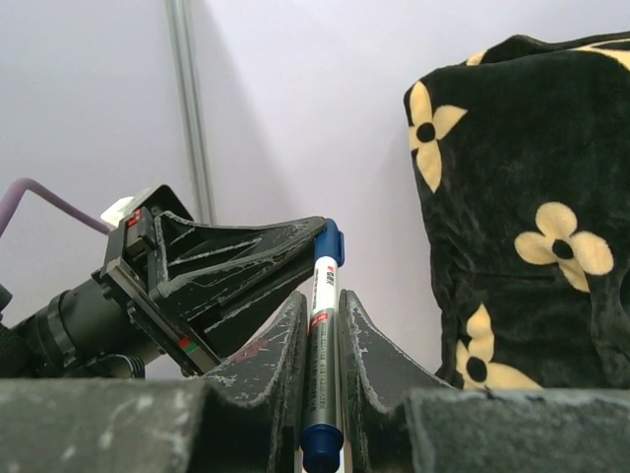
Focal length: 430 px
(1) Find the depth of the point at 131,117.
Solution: 31.0 inches.
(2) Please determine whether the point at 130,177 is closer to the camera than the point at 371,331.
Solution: no
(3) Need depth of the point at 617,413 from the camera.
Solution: Maybe 1.2 inches.
